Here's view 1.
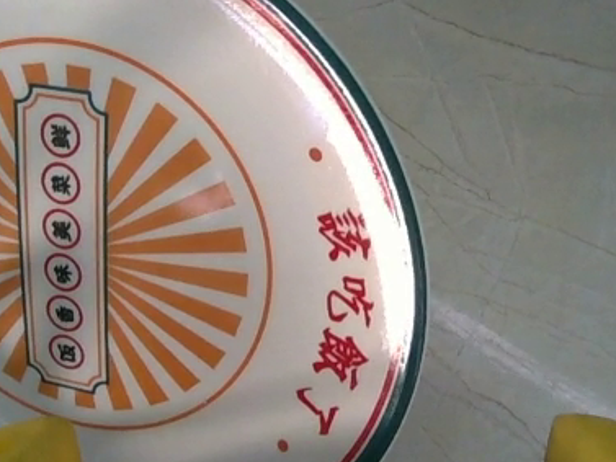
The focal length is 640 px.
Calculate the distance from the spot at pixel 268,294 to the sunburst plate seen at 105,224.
47 millimeters

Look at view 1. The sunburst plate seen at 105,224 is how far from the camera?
167 millimeters

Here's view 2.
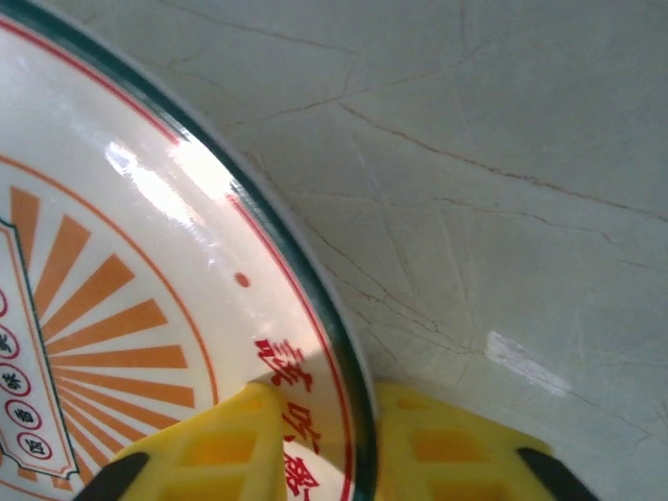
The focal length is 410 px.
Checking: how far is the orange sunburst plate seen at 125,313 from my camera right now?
88 millimeters

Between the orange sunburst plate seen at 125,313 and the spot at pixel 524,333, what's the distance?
83 millimeters

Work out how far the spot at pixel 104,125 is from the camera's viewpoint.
69 millimeters

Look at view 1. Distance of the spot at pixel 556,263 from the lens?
151 millimeters

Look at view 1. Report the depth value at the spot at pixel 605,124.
138 millimeters

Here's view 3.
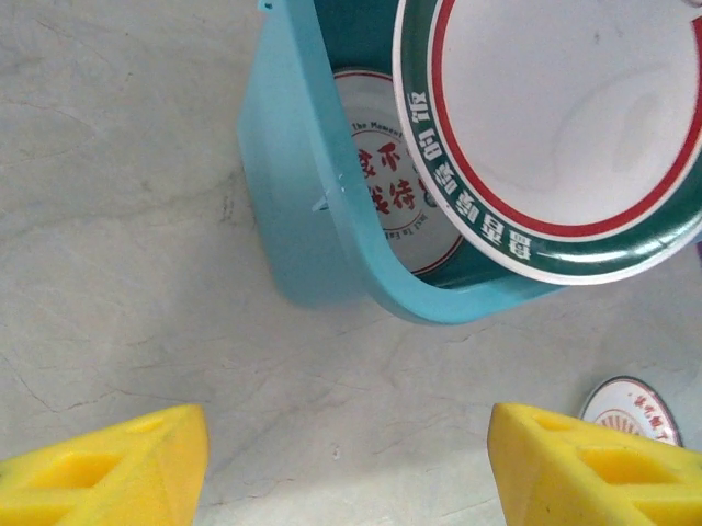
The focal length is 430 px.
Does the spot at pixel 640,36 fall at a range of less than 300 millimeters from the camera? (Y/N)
Y

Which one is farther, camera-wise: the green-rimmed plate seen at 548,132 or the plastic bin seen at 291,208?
the plastic bin

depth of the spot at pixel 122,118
310 millimeters

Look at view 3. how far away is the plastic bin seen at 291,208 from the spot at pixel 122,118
157 millimeters

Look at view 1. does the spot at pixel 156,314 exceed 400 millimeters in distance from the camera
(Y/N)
N

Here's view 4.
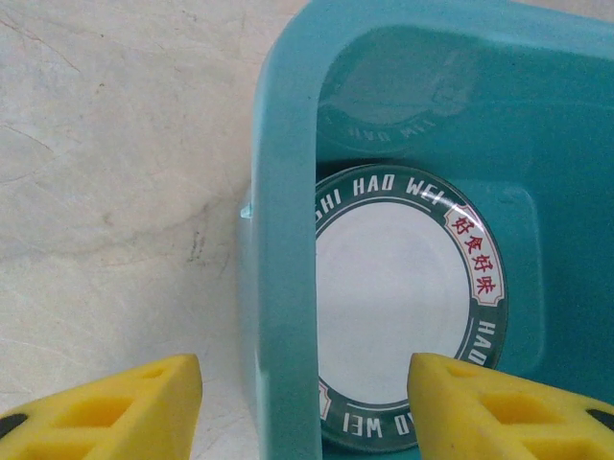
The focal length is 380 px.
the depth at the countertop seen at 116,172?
244 millimeters

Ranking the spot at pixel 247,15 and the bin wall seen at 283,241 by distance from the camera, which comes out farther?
the spot at pixel 247,15

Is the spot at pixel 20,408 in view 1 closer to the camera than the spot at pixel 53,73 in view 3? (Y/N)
Y

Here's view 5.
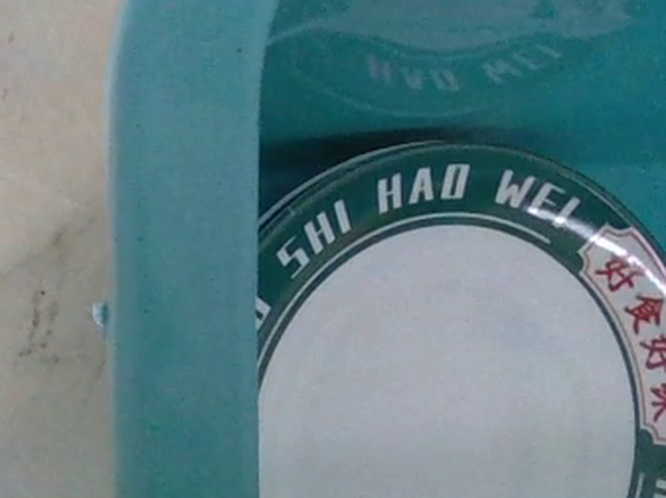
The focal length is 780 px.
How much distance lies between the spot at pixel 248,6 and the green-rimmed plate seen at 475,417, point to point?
194 millimeters

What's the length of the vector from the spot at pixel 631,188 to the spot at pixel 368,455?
161 millimeters

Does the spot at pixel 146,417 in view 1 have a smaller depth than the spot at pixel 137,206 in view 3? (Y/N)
Y

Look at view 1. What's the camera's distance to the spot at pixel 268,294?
162 millimeters

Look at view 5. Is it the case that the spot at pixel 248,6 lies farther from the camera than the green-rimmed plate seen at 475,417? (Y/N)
N

